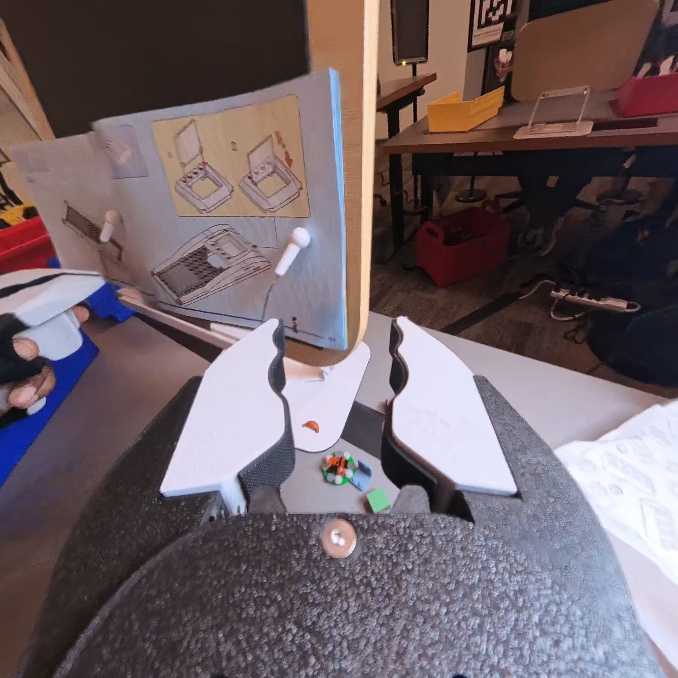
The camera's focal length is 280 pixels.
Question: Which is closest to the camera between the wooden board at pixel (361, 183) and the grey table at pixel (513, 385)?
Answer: The wooden board is in front.

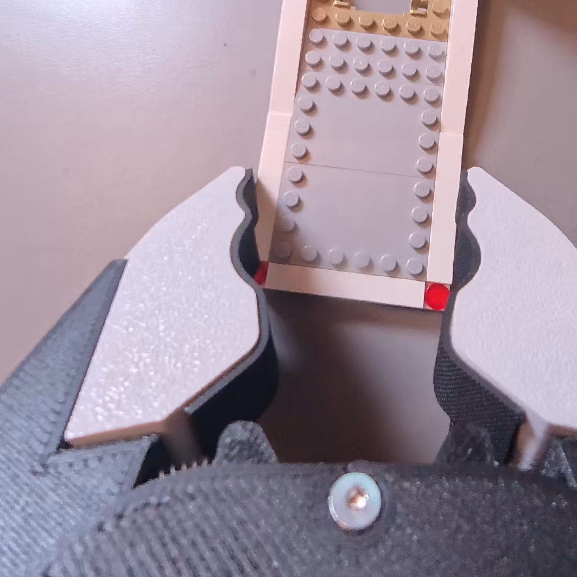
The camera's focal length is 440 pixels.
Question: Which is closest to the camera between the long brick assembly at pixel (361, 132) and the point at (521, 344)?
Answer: The point at (521, 344) is in front.

